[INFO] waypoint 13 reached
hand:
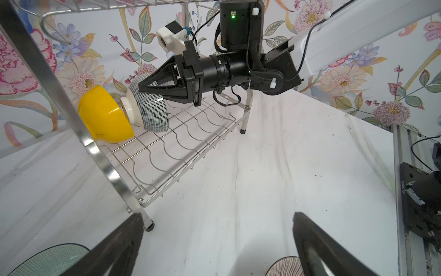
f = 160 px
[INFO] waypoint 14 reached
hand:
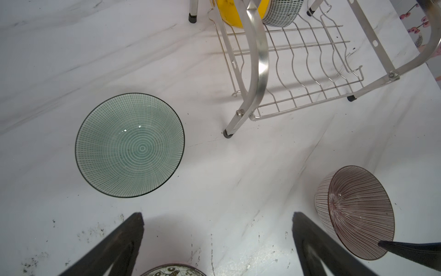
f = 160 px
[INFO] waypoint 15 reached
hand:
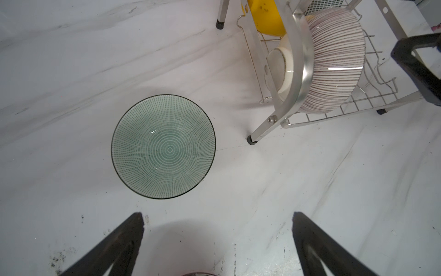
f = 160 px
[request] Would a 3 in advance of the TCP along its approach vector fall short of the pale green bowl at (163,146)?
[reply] Yes.
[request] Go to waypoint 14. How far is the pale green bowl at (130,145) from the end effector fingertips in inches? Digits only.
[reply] 6.9
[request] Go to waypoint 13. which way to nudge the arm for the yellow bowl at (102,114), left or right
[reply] left
